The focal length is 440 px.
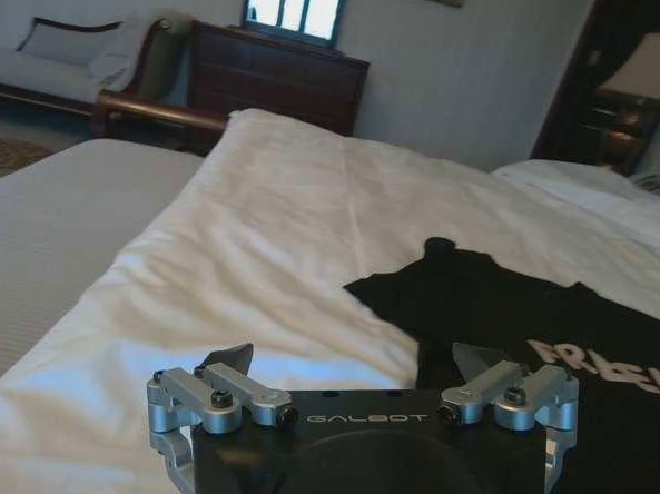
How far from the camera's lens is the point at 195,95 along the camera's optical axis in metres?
2.907

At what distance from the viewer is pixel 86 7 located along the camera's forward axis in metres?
3.062

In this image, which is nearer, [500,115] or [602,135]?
[602,135]

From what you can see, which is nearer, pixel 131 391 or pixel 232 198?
pixel 131 391

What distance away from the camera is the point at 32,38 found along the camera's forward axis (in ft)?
9.979

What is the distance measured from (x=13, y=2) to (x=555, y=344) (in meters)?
3.939

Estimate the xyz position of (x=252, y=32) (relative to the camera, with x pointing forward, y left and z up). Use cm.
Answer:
(289.2, 51.2, 141.1)

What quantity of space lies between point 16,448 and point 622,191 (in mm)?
1631

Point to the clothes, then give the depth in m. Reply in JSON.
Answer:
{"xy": [529, 346], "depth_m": 0.529}

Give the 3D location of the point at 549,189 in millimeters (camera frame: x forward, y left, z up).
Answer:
(1466, -735, 192)

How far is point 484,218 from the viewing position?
3.215 ft

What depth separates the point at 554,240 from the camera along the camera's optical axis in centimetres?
92.3

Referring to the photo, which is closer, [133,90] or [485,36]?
[133,90]

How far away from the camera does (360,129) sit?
3.511 meters

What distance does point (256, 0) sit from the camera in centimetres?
308.0

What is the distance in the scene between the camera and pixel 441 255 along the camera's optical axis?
632mm

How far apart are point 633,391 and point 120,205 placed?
3.454 ft

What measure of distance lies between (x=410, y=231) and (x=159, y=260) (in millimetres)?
442
